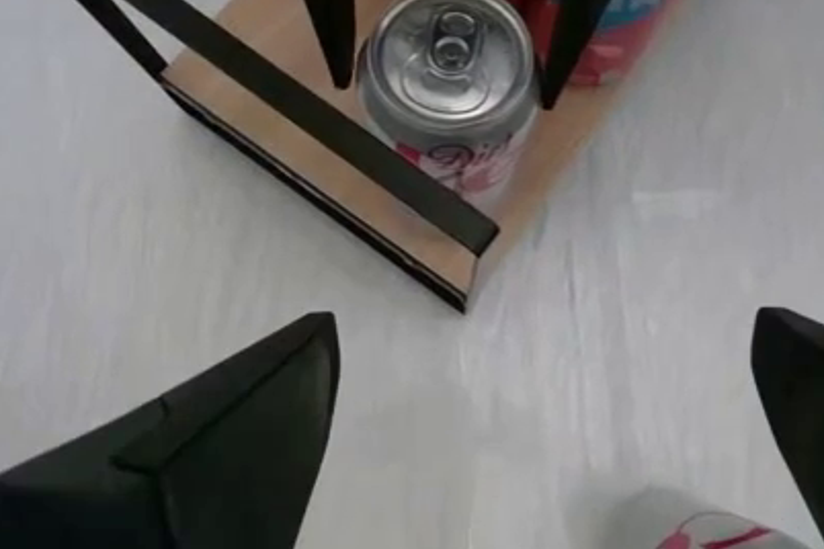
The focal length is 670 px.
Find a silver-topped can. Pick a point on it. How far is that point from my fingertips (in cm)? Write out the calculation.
Where the fingertips would meet: at (544, 356), depth ≈ 10.9 cm
Silver-topped can: at (447, 78), depth ≈ 22.3 cm
Ahead = object depth − fingertip depth = 22.3 − 10.9 = 11.4 cm
Right of the fingertips ≈ -2.1 cm
Down from the fingertips ≈ -7.3 cm
Total distance = √(ahead² + right² + down²) = √(11.4² + (-2.1)² + (-7.3)²) = 13.7 cm
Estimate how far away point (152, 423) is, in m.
0.07
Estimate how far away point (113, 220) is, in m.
0.37
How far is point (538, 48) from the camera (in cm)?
33.1
